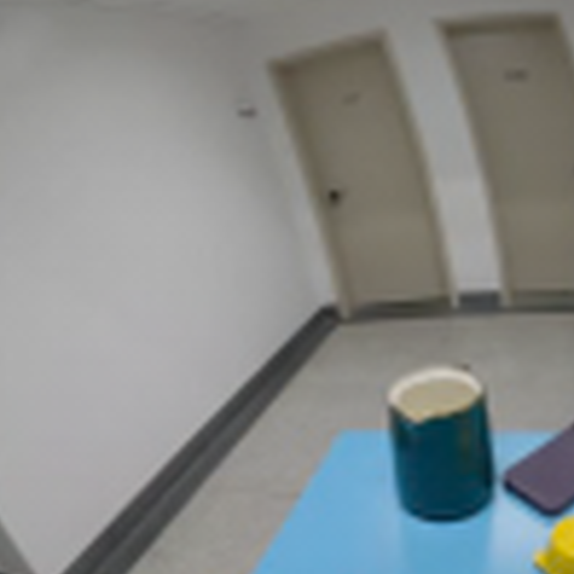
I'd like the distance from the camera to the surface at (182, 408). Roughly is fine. 8 ft.
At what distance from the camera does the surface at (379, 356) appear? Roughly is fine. 10 ft.
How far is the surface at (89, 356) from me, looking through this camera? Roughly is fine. 6 ft.
